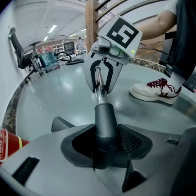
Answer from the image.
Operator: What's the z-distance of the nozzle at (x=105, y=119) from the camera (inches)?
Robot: Maybe 3.8 inches.
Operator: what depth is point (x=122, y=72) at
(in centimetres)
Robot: 49.9 centimetres from the camera.
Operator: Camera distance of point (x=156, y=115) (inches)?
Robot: I'd say 6.7 inches.
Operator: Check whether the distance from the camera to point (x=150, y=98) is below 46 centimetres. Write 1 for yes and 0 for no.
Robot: 1
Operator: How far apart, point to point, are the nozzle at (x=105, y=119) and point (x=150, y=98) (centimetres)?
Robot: Around 26.6 centimetres.
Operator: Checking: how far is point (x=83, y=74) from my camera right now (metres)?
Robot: The depth is 0.520 metres.
